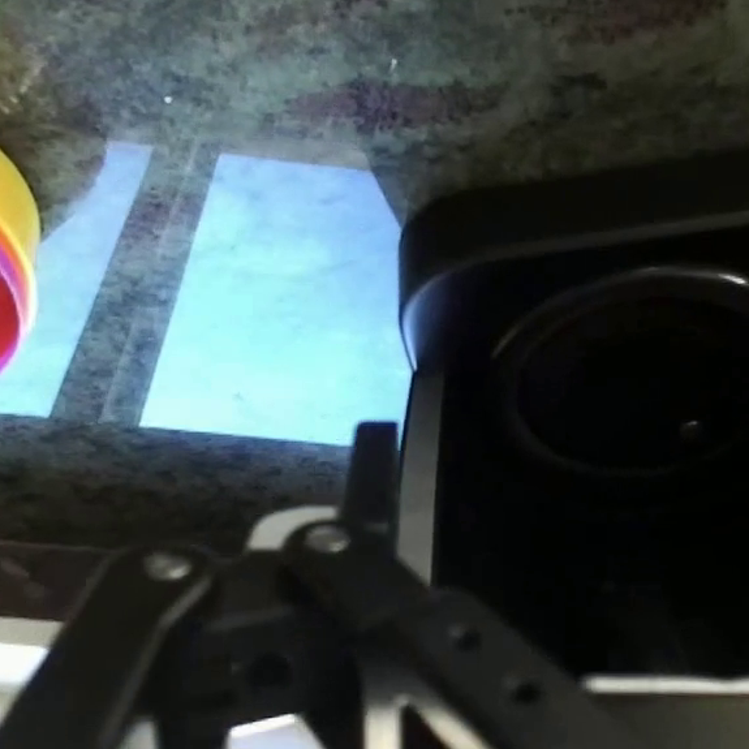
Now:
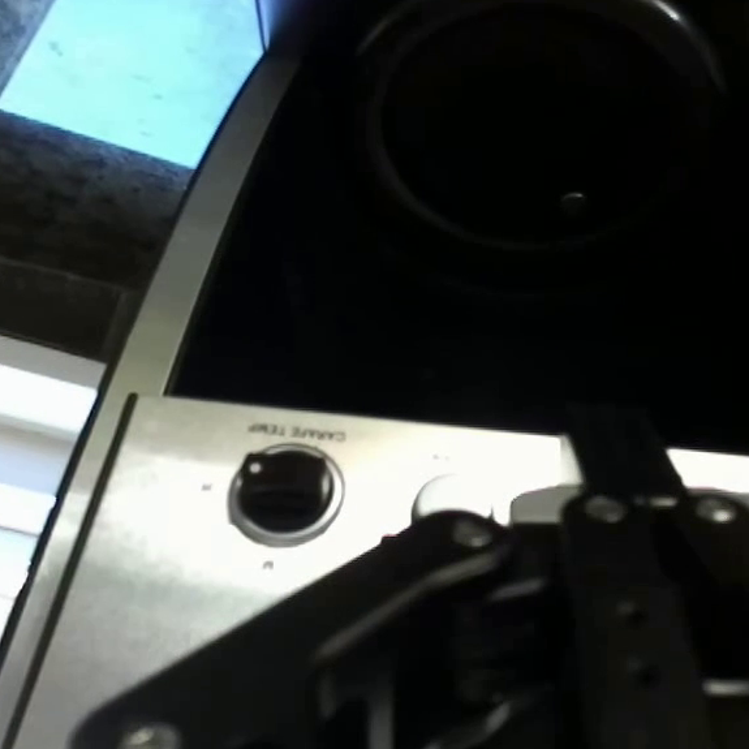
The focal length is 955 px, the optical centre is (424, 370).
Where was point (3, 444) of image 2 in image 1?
hidden
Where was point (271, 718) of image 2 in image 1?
on the gripper
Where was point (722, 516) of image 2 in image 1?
on the gripper
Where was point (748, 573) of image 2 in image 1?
on the gripper
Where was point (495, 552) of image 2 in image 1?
on the gripper
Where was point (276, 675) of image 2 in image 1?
on the gripper
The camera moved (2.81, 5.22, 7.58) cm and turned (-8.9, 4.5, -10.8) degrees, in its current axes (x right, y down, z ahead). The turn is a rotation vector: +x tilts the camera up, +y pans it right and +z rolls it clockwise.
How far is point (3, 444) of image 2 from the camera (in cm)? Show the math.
Match in image 1: hidden, so can't triangulate
Depth ≈ 49.3 cm
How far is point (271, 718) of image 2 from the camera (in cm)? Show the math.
Match in image 1: it moves with the camera, so can't triangulate
Depth ≈ 8.9 cm
